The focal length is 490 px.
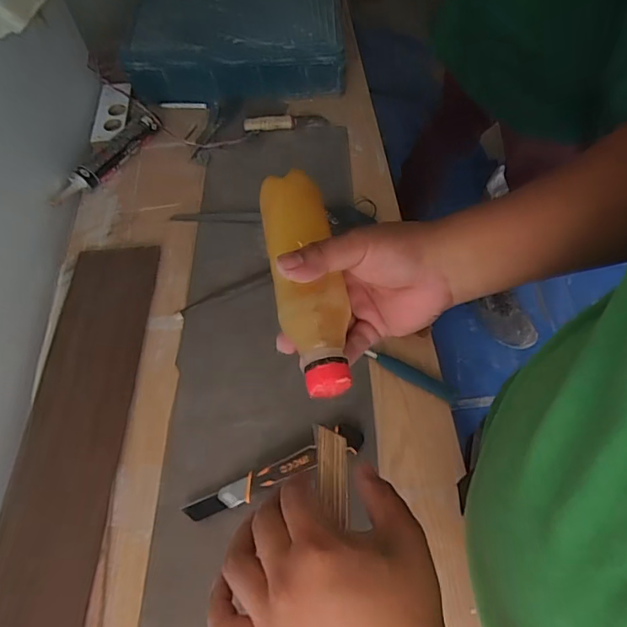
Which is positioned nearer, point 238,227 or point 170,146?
point 238,227

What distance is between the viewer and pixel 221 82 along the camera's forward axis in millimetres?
1040

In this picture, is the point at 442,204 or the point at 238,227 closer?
the point at 238,227

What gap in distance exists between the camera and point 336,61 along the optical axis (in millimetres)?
1002

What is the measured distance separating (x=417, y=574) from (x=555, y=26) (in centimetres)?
85.2

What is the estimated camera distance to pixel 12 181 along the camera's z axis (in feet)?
3.260

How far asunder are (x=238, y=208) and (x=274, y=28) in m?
0.420

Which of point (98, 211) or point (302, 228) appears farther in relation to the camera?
point (98, 211)

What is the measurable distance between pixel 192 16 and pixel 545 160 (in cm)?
82.6

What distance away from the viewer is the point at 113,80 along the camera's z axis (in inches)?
41.97

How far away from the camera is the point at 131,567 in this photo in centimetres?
63.5

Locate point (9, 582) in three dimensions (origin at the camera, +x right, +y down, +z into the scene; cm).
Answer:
(-35.7, 31.5, 63.7)

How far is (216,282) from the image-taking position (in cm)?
84.5

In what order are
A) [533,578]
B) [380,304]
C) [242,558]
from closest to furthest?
1. [533,578]
2. [242,558]
3. [380,304]

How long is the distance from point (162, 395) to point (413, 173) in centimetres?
86.8

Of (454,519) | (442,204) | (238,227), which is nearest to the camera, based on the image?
(454,519)

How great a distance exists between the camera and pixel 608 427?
216mm

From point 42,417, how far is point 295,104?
2.525ft

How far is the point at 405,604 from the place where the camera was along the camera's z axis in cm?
25.6

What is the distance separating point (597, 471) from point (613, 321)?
0.069 meters

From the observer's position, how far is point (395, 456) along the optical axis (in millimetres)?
682

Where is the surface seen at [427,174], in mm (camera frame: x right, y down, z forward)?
(307, -374, 1276)

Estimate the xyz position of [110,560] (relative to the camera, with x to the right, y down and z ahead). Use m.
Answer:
(-0.244, 0.298, 0.644)
